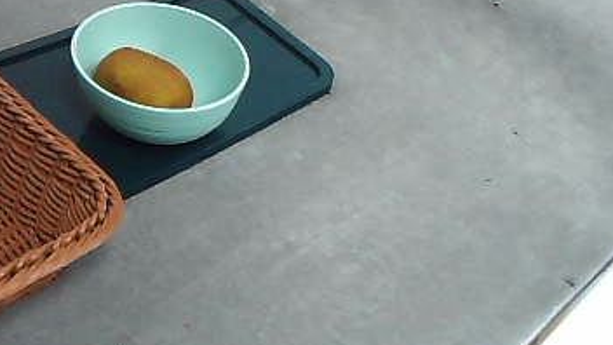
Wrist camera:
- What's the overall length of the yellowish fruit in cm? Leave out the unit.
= 6.6
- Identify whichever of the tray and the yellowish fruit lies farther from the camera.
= tray
